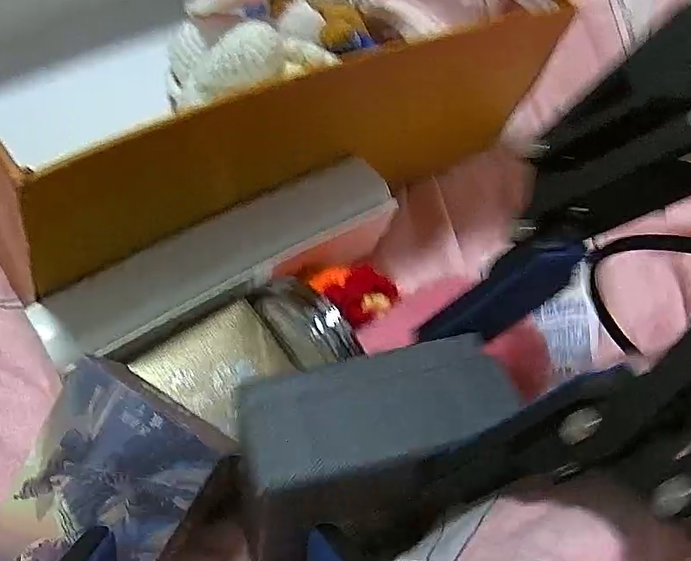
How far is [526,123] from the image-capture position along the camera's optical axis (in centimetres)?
40.5

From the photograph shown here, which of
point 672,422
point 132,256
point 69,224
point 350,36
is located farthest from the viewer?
point 350,36

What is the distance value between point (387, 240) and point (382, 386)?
0.17 meters

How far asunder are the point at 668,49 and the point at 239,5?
0.21 m

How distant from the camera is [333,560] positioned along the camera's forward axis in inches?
4.94

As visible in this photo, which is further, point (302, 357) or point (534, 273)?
point (302, 357)

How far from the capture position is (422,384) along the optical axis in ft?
0.55

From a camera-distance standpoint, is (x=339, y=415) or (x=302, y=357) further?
(x=302, y=357)

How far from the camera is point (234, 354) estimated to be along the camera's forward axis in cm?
22.8

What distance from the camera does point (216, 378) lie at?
0.22m

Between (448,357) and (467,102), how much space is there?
0.19 meters

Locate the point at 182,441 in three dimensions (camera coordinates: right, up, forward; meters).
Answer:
(-0.047, -0.047, 0.182)

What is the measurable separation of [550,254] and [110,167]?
0.13m

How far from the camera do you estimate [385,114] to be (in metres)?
0.28

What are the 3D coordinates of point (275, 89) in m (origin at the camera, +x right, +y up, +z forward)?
(-0.021, 0.065, 0.214)

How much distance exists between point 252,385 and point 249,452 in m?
0.02

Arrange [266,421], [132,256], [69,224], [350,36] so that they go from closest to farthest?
1. [266,421]
2. [69,224]
3. [132,256]
4. [350,36]

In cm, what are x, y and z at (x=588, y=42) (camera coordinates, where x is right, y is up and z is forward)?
(16.5, 16.0, 39.1)

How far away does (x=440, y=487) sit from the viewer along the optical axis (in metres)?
0.16

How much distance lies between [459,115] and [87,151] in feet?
0.70

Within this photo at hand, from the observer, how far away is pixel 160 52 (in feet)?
1.22

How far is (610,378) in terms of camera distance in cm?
12.9
